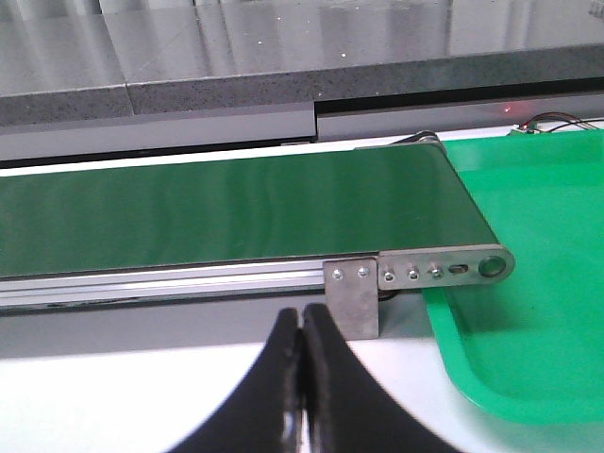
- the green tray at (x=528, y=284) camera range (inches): 13.6
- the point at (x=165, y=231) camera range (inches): 12.8
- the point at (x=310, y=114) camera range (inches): 23.1
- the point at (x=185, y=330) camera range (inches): 13.5
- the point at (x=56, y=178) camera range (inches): 16.1
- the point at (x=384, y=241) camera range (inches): 11.6
